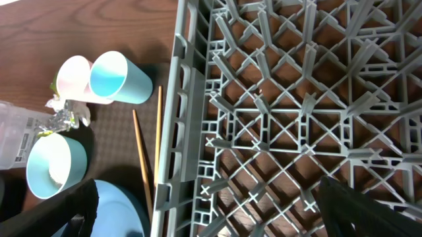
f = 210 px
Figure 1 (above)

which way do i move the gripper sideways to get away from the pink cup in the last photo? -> right
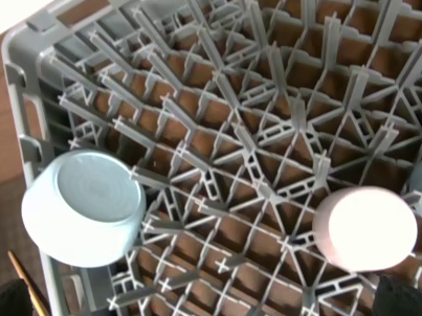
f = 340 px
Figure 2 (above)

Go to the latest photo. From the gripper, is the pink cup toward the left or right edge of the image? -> right
